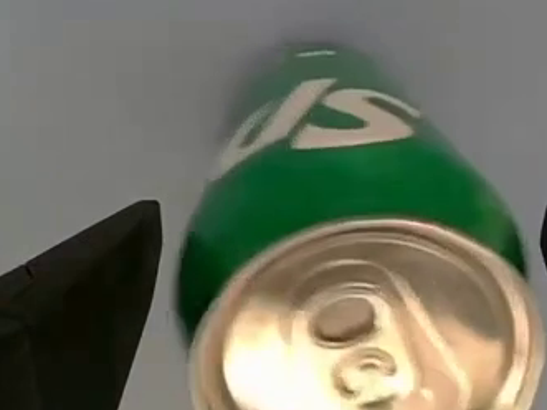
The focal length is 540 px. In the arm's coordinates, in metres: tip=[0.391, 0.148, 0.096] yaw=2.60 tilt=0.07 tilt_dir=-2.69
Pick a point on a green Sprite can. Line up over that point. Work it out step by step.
Green Sprite can: at (357, 311)
Going straight down, the gripper lands at: (356, 226)
Gap right in the picture ≈ -0.004 m
Gap up in the picture ≈ 0.005 m (measured parallel to the ground, though from here the point appears below the landing spot)
Picture right, in the arm's axes = (cos(yaw), sin(yaw)) = (cos(2.60), sin(2.60)) = (-0.857, 0.516)
Picture up, in the arm's axes = (-sin(yaw), cos(yaw)) = (-0.516, -0.857)
Move = gap right * picture right + gap up * picture up = -0.004 * (-0.857, 0.516) + 0.005 * (-0.516, -0.857) = (0.001, -0.006) m
Goal = tip + move = (0.391, 0.148) + (0.001, -0.006) = (0.392, 0.142) m
Length of the move = sqrt(0.001^2 + (-0.006)^2) = 0.006 m
Already lined up (within 0.02 m)? 0.006 < 0.02, so yes
